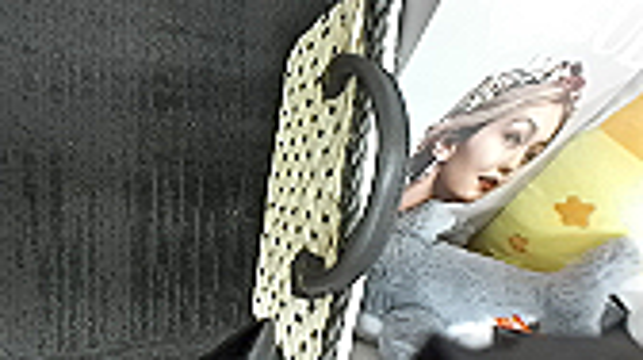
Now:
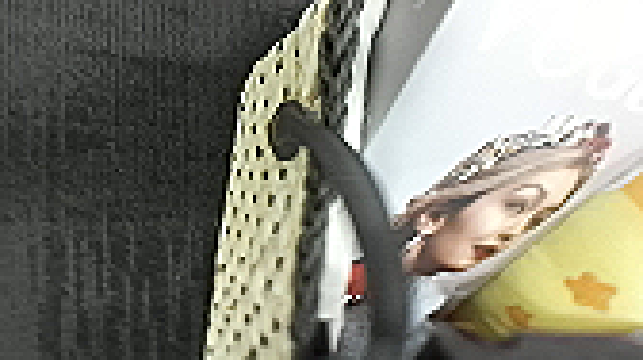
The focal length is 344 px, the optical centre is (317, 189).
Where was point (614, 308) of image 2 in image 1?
[592, 222]
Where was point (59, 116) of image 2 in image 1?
[148, 80]
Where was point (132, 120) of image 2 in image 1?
[201, 85]
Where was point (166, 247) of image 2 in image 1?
[226, 187]
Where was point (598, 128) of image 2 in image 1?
[572, 68]
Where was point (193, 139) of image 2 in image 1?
[247, 102]
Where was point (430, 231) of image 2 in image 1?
[444, 158]
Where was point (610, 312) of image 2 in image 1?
[589, 226]
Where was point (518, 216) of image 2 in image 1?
[514, 148]
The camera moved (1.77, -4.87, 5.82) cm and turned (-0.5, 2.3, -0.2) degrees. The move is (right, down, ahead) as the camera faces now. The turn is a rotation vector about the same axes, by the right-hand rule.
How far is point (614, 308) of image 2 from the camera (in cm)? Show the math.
Same point in image 1: (592, 222)
Lens distortion: small
Corrected for the turn = (592, 222) rotated by (0.5, -2.3, 0.2) degrees = (570, 219)
Parallax in y = 219 − 308 = -89 px
Pixels from centre = 219 − 189 = 30 px
Depth = (focal length × move down − pixels from centre × move ahead) / parallax = (344 × (-4.87) − 30 × 5.82) / (-89) = (-1675.28 − 174.6) / (-89) = -1849.88 / (-89) = 20.8 cm
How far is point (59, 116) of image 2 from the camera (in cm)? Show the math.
Same point in image 1: (148, 80)
Lens distortion: small
Corrected for the turn = (148, 80) rotated by (0.5, -2.3, 0.2) degrees = (130, 74)
Parallax in x = 130 − 59 = 71 px
Pixels from centre = 130 − 317 = -187 px
Depth = (focal length × move right − pixels from centre × move ahead) / parallax = (344 × 1.77 − (-187) × 5.82) / 71 = (608.88 − (-1088.34)) / 71 = 1697.22 / 71 = 23.9 cm
